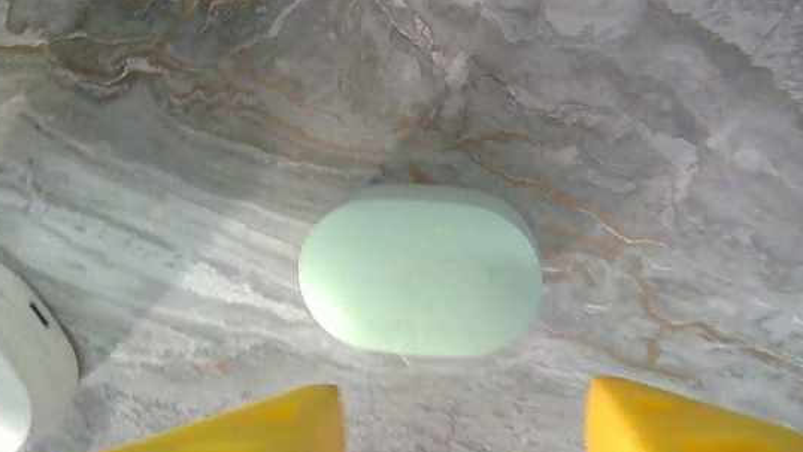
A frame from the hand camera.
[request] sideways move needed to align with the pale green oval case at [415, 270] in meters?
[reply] Left 0.011 m.
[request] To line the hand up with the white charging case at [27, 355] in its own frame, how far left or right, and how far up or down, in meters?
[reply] Left 0.120 m and down 0.038 m.
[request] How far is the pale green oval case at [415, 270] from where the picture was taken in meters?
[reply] Roughly 0.144 m.
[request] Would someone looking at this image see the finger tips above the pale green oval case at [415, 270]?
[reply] No.
